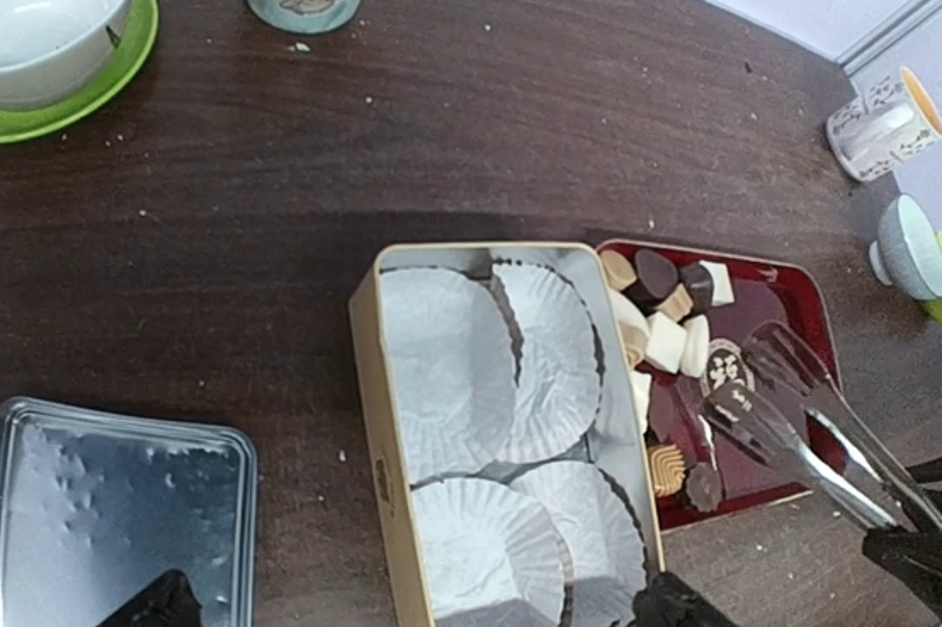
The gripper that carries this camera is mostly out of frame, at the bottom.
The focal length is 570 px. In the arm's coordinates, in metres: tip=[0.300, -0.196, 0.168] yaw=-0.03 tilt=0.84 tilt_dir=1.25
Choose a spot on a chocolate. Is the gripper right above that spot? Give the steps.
Chocolate: at (657, 276)
Spot straight below the gripper: (309, 559)
Error right in the image ≈ 0.190 m
Error up in the image ≈ 0.152 m
Image right, in the arm's axes = (cos(yaw), sin(yaw)) = (cos(-0.03), sin(-0.03)) = (1.000, -0.030)
Image up, in the arm's axes = (-sin(yaw), cos(yaw)) = (0.030, 1.000)
Move = error right × image right + error up × image up = 0.190 × (1.000, -0.030) + 0.152 × (0.030, 1.000) = (0.195, 0.146) m
New position = tip + move = (0.300, -0.196) + (0.195, 0.146) = (0.495, -0.050) m
Length of the move = √(0.195² + 0.146²) = 0.244 m
Lined up (within 0.02 m)? 0.244 ≥ 0.02, so no
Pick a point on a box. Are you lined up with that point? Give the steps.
Box: at (614, 440)
Spot straight below the gripper: (309, 559)
Error right in the image ≈ 0.143 m
Error up in the image ≈ 0.054 m
Image right, in the arm's axes = (cos(yaw), sin(yaw)) = (cos(-0.03), sin(-0.03)) = (1.000, -0.030)
Image up, in the arm's axes = (-sin(yaw), cos(yaw)) = (0.030, 1.000)
Move = error right × image right + error up × image up = 0.143 × (1.000, -0.030) + 0.054 × (0.030, 1.000) = (0.145, 0.050) m
New position = tip + move = (0.300, -0.196) + (0.145, 0.050) = (0.445, -0.146) m
Length of the move = √(0.145² + 0.050²) = 0.153 m
Lined up (within 0.02 m)? 0.153 ≥ 0.02, so no
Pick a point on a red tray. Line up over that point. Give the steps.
Red tray: at (774, 289)
Spot straight below the gripper: (309, 559)
Error right in the image ≈ 0.335 m
Error up in the image ≈ 0.172 m
Image right, in the arm's axes = (cos(yaw), sin(yaw)) = (cos(-0.03), sin(-0.03)) = (1.000, -0.030)
Image up, in the arm's axes = (-sin(yaw), cos(yaw)) = (0.030, 1.000)
Move = error right × image right + error up × image up = 0.335 × (1.000, -0.030) + 0.172 × (0.030, 1.000) = (0.340, 0.162) m
New position = tip + move = (0.300, -0.196) + (0.340, 0.162) = (0.640, -0.034) m
Length of the move = √(0.340² + 0.162²) = 0.377 m
Lined up already (within 0.02 m)? 0.377 ≥ 0.02, so no
